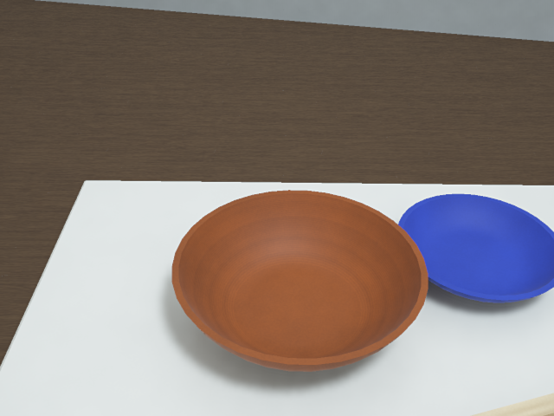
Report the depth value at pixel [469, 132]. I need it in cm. 170.5
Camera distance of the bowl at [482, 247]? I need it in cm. 31.9
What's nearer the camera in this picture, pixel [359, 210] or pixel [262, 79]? pixel [359, 210]
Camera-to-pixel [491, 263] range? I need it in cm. 30.8
